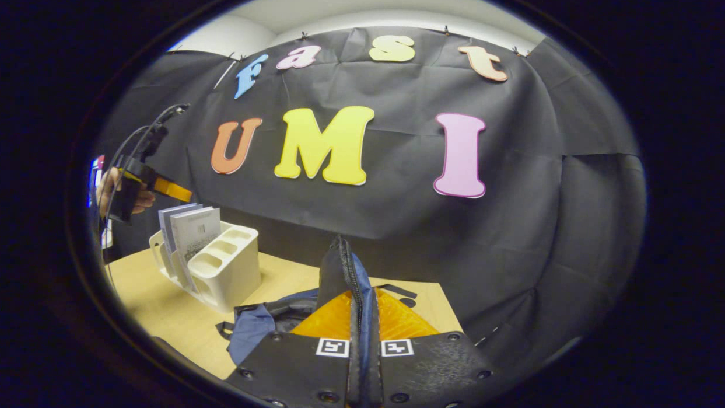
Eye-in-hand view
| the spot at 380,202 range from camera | 23.0 inches |
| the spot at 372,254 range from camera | 24.1 inches |
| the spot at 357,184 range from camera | 23.8 inches |
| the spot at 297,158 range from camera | 25.9 inches |
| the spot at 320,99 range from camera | 24.9 inches |
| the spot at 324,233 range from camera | 24.7 inches |
